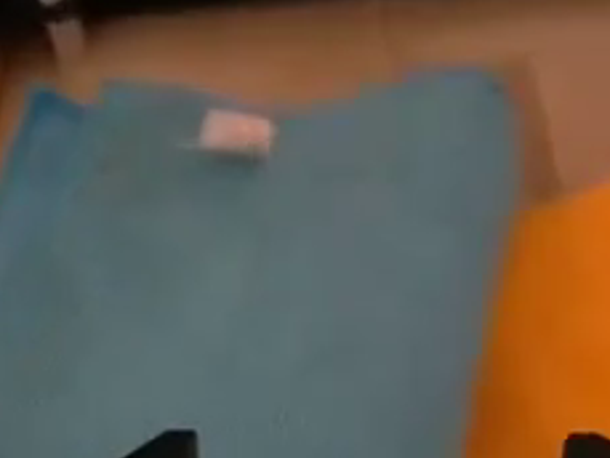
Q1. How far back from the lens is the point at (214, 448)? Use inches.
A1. 8

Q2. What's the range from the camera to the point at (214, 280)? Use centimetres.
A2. 23

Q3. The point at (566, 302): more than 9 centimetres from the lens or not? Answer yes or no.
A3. Yes.

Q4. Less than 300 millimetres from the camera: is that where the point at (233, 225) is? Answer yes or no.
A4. Yes.

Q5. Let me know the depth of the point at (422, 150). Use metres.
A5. 0.23

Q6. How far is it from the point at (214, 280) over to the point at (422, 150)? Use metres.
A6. 0.06

